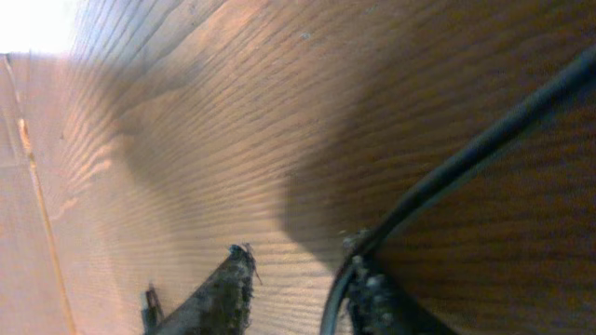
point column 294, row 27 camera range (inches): 4
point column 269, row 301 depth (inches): 5
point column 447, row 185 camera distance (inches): 3
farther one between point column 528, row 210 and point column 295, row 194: point column 295, row 194
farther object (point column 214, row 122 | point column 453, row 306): point column 214, row 122
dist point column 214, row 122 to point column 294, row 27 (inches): 2
